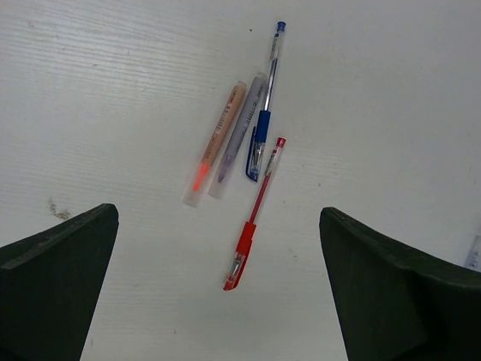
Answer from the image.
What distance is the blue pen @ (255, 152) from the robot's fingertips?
It's 0.161 metres.
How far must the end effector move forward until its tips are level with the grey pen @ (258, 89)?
0.168 metres ahead.
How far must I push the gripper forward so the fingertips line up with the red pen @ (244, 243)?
0.063 metres from the fingertips.
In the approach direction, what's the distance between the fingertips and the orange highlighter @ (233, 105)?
Around 0.156 metres to go.
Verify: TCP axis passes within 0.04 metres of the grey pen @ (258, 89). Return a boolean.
False
